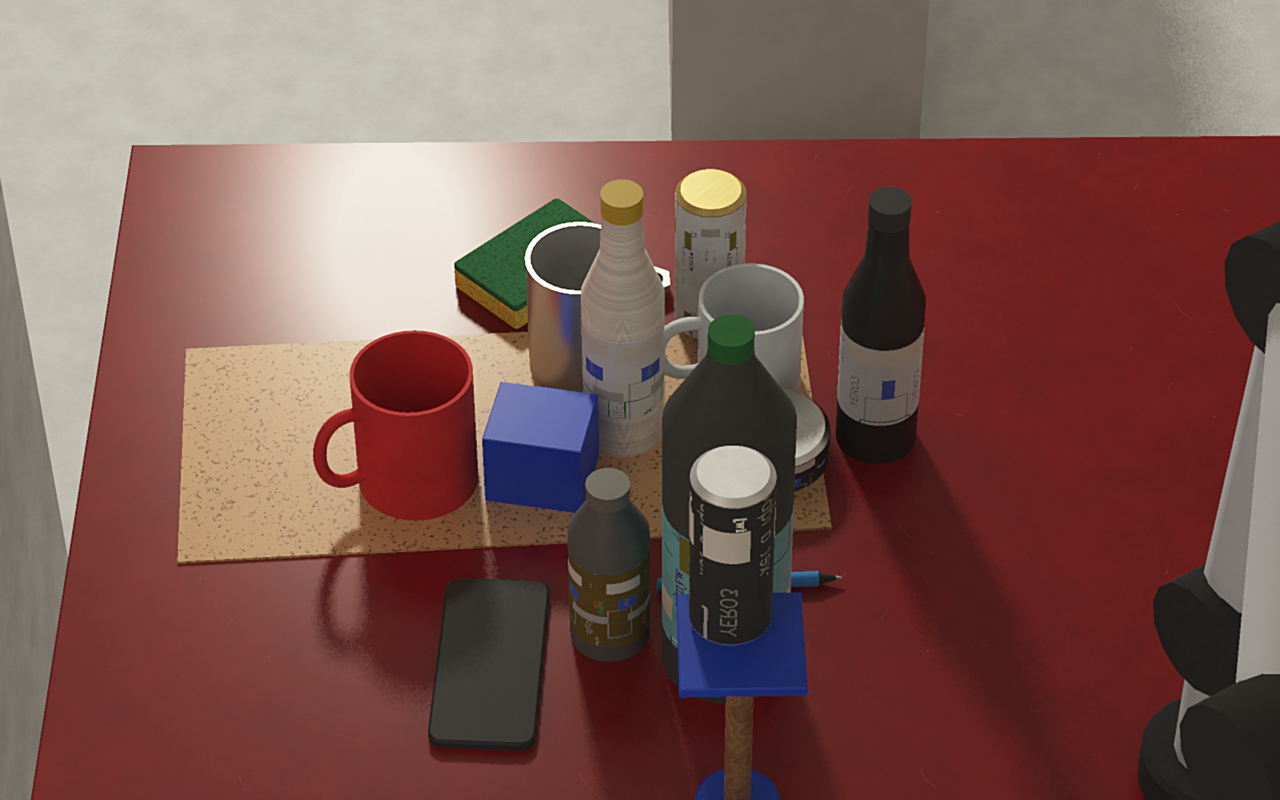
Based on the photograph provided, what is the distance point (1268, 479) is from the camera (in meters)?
1.86

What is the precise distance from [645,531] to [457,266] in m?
0.40

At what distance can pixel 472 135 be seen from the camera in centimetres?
407.4

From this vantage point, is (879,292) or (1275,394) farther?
(879,292)

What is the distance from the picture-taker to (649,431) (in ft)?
8.18

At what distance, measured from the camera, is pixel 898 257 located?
2.38 metres

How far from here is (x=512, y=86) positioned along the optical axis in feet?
13.58

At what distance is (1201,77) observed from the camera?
13.607 ft

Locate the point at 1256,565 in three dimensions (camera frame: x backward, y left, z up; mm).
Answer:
(-1842, -335, -90)

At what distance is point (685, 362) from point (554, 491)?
18.5 centimetres

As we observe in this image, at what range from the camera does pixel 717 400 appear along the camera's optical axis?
7.090 feet

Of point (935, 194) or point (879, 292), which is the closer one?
point (879, 292)

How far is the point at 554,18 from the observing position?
4.24 m

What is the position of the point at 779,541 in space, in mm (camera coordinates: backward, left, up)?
(-2244, -92, -94)

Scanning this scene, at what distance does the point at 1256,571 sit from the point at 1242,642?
4.0 cm

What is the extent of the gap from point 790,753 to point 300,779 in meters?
0.33

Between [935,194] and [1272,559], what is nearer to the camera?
[1272,559]
